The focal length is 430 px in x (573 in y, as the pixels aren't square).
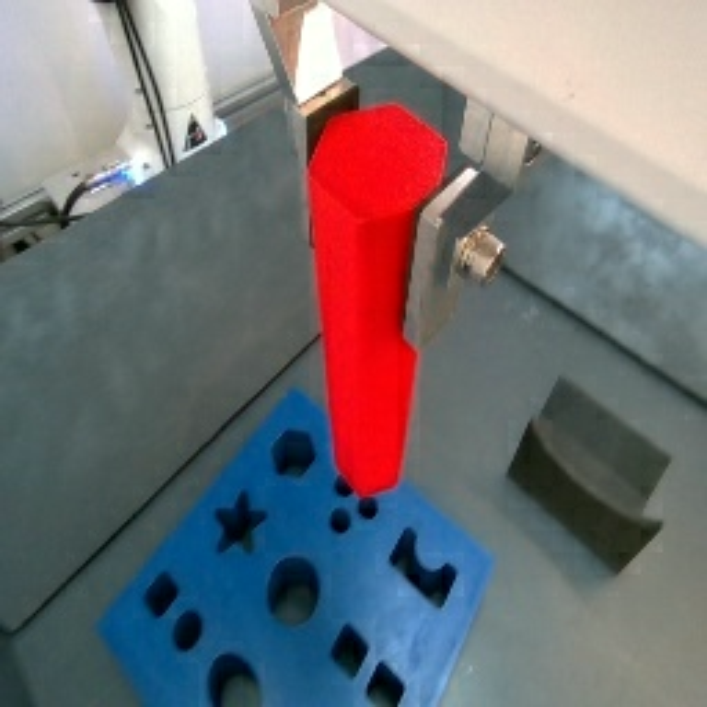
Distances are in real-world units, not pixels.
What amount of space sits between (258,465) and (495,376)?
299mm

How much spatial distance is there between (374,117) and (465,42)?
0.059 meters

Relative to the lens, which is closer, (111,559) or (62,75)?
(111,559)

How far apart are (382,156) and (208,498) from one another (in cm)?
32.4

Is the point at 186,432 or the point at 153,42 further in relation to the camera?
the point at 153,42

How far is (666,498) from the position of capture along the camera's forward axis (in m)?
0.448

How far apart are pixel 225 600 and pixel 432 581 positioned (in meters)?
0.172

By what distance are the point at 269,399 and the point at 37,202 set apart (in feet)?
1.634

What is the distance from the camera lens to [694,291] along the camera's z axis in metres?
0.516

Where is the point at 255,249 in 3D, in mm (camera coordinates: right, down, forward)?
(-104, -93, 503)

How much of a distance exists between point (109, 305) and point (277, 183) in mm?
216

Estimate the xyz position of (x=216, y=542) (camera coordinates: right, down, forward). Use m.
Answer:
(-0.109, 0.118, 0.365)

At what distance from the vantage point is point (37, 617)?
0.378 m

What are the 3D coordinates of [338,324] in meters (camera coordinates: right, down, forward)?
(-0.002, -0.009, 0.155)

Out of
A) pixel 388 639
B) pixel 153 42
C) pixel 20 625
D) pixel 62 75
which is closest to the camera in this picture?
pixel 388 639

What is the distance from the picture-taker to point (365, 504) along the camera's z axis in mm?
393

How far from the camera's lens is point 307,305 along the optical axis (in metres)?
0.541

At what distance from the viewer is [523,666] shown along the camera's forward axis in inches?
14.35

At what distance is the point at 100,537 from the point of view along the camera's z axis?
0.406m

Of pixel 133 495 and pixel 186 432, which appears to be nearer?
pixel 133 495

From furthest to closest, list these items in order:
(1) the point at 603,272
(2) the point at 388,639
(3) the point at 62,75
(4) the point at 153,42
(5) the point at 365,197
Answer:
(3) the point at 62,75 > (1) the point at 603,272 > (4) the point at 153,42 > (2) the point at 388,639 > (5) the point at 365,197

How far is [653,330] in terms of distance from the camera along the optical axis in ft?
1.747

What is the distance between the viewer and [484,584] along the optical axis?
350 mm
